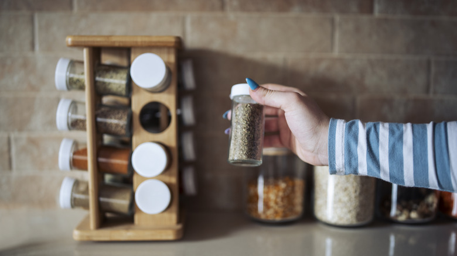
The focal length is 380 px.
* **grip width for the glass jar seen at (245,128):** 4 cm.
* **grip width for the white spice jar cap seen at (149,72):** 5 cm.
* **grip width for the spice rack shelf:** 11 cm.
* **longest side of the glass jar seen at (245,128):** 9 cm.
